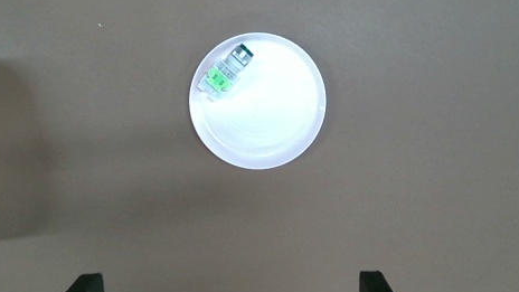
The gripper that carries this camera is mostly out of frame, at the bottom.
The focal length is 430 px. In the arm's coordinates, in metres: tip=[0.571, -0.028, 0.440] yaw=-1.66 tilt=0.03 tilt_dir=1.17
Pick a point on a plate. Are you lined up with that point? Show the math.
Plate: pixel (266, 120)
Where the gripper would land: (260, 131)
Gap right in the picture ≈ 0.009 m
Gap up in the picture ≈ 0.016 m
Picture right, in the arm's axes = (cos(yaw), sin(yaw)) = (cos(-1.66), sin(-1.66)) = (-0.089, -0.996)
Picture up, in the arm's axes = (-sin(yaw), cos(yaw)) = (0.996, -0.089)
Move = gap right * picture right + gap up * picture up = 0.009 * (-0.089, -0.996) + 0.016 * (0.996, -0.089) = (0.015, -0.010) m
New position = tip + move = (0.571, -0.028) + (0.015, -0.010) = (0.586, -0.038) m
Length of the move = sqrt(0.015^2 + (-0.010)^2) = 0.018 m
Lined up (within 0.02 m)? 0.018 < 0.02, so yes
